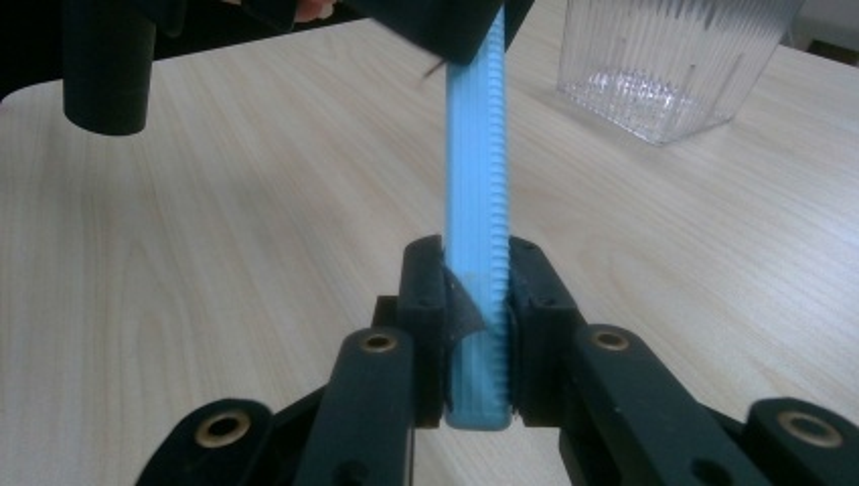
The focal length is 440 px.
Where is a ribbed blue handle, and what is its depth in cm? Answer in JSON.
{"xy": [479, 233], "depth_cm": 9.2}
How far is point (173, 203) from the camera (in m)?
0.234
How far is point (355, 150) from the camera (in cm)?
26.9
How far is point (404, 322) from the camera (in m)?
0.075
